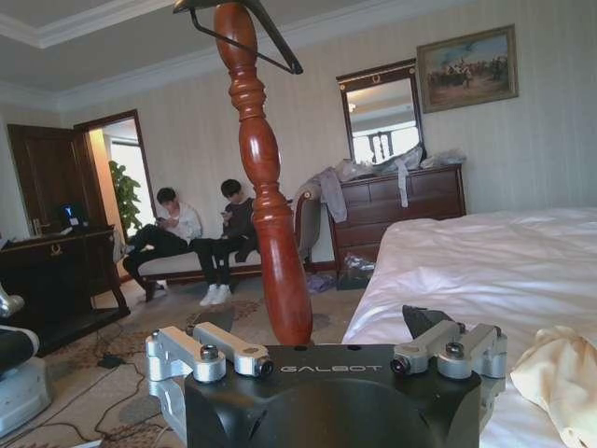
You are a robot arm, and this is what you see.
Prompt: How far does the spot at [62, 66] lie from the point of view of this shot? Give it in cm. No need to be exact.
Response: 380

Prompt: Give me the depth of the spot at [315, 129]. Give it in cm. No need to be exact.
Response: 376

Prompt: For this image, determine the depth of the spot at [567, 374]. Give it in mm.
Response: 338

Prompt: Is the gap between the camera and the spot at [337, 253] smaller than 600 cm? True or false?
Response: True.

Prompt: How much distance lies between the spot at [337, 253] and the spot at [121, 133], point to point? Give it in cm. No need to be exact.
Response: 313

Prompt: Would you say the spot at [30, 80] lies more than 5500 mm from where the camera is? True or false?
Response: False.

